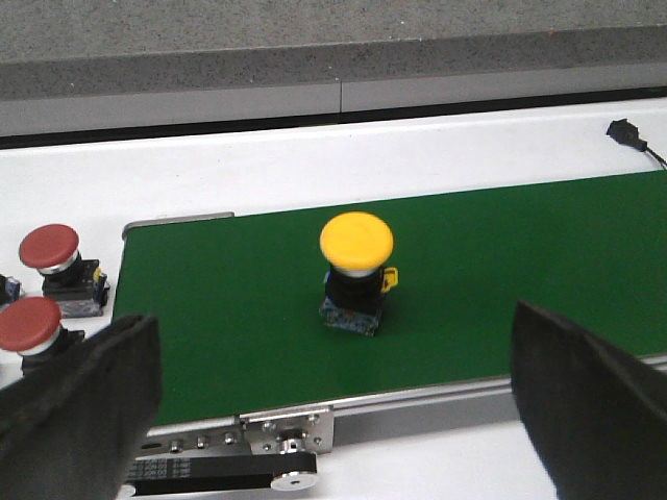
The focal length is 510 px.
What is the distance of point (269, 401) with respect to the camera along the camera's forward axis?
0.924ft

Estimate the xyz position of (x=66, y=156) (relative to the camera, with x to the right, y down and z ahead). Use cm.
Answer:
(-26.9, -7.0, 51.7)

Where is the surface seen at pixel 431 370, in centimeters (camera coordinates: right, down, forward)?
(5.6, 8.2, 29.3)

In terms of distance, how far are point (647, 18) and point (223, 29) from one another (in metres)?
0.418

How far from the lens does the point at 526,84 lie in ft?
1.824

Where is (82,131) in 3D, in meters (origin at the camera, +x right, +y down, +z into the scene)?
(-0.262, -0.099, 0.536)

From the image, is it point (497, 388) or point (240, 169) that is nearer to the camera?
point (497, 388)

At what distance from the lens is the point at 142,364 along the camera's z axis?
0.310ft

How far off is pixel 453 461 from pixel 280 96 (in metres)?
0.372

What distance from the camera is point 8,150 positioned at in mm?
525

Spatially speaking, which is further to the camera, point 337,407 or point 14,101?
point 14,101

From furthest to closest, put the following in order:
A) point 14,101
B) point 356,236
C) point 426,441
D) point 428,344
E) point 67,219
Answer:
point 14,101, point 67,219, point 426,441, point 428,344, point 356,236

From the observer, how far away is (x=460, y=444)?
33.2 cm

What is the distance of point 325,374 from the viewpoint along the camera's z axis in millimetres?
292

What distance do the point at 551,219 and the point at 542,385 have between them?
302 millimetres

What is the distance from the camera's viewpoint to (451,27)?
49.8 centimetres

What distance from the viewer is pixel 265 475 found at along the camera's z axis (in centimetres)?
27.5

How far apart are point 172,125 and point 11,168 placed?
0.158 metres

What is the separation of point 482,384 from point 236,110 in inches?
14.75

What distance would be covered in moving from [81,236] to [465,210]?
32.6 cm

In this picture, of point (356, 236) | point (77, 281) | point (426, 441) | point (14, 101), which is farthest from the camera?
point (14, 101)

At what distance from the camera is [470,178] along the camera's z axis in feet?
1.633

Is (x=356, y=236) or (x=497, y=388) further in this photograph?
(x=497, y=388)
